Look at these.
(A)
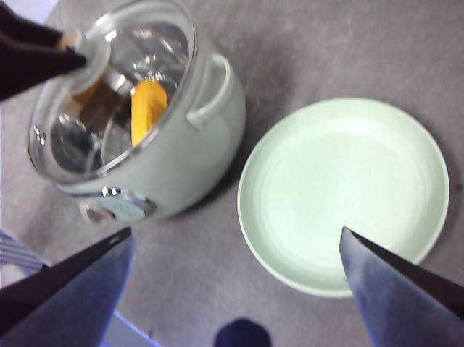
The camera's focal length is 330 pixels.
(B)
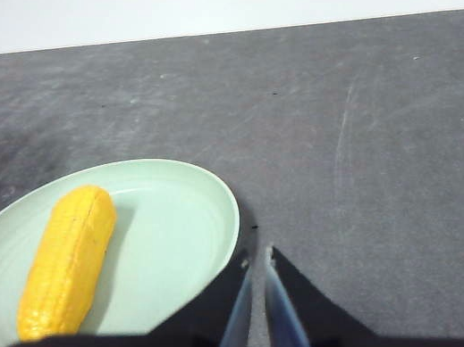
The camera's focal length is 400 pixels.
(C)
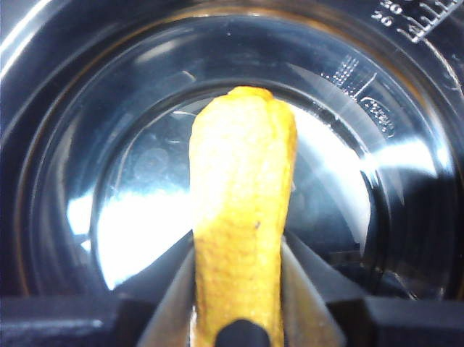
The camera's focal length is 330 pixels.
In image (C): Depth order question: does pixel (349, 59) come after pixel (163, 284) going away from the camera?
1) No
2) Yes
2
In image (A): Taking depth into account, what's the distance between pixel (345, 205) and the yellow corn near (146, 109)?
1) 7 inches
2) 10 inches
2
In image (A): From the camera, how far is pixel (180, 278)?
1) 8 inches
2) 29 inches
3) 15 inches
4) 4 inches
3
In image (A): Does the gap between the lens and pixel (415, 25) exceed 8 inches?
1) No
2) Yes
2
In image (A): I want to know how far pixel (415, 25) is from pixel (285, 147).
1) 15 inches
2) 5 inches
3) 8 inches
3
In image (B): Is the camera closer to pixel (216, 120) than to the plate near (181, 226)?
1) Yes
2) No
2
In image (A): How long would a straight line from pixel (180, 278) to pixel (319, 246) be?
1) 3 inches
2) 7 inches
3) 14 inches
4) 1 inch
2
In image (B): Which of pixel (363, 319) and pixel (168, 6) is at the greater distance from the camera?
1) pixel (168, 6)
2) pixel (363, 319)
1
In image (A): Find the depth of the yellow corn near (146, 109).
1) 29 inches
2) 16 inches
2
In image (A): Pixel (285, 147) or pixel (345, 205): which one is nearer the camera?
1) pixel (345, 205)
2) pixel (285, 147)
1
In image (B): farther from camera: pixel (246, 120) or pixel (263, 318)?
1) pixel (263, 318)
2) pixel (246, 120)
2
